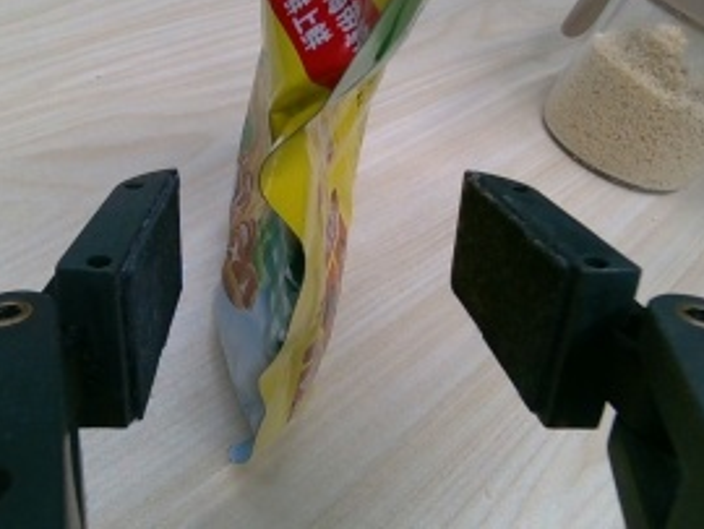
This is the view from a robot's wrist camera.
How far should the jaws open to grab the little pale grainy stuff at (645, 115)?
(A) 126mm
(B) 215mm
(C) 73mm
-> C
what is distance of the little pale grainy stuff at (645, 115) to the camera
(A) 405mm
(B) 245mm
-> B
